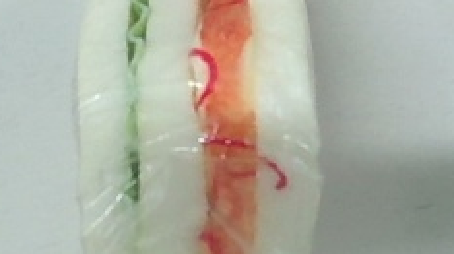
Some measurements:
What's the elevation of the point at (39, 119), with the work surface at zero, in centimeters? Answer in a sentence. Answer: The point at (39, 119) is 0.0 centimetres above the work surface.
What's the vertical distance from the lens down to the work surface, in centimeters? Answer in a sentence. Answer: The lens's height over the work surface is 26.9 centimetres.
